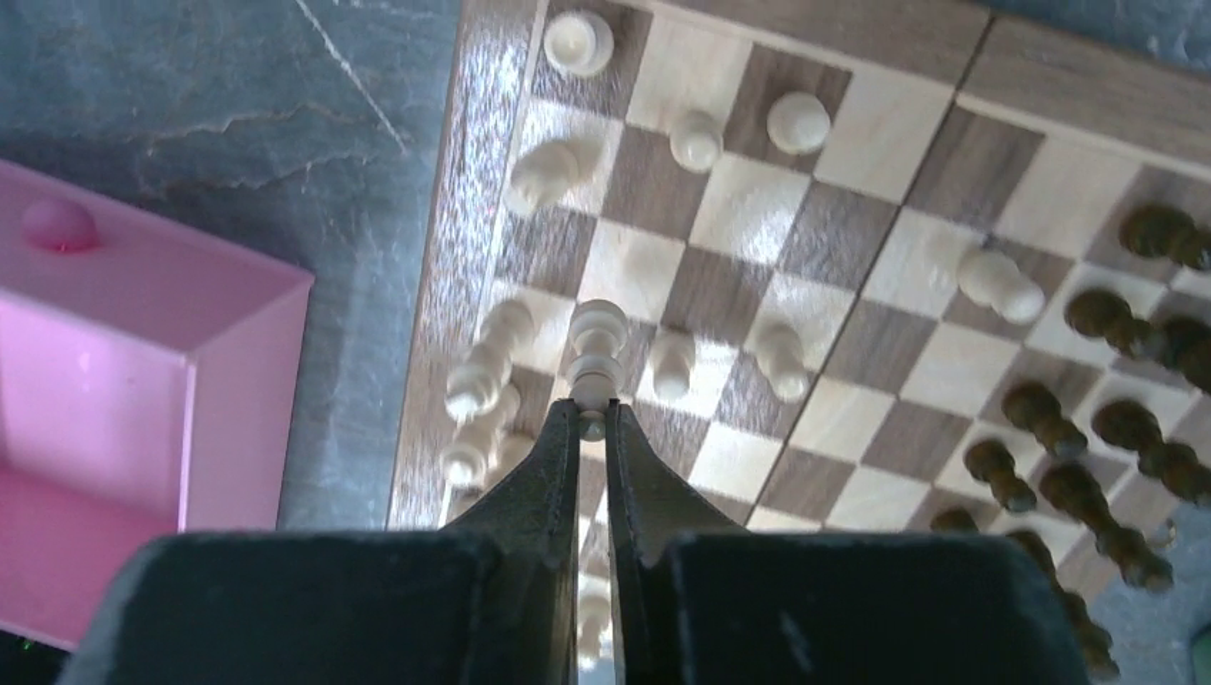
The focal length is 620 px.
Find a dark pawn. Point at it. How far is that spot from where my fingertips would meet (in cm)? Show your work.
Where the fingertips would meet: pixel (594, 416), depth ≈ 14.9 cm
Dark pawn: pixel (1027, 406), depth ≈ 20.3 cm
Ahead = object depth - fingertip depth = 20.3 - 14.9 = 5.4 cm
Right of the fingertips ≈ 14.4 cm
Down from the fingertips ≈ 0.3 cm
Distance = √(ahead² + right² + down²) = √(5.4² + 14.4² + 0.3²) = 15.4 cm
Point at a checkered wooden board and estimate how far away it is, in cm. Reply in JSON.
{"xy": [813, 241], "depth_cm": 19.5}
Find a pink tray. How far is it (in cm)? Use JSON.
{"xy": [153, 317], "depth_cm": 19.0}
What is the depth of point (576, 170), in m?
0.190
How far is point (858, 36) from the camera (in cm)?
16.9
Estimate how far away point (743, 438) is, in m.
0.229
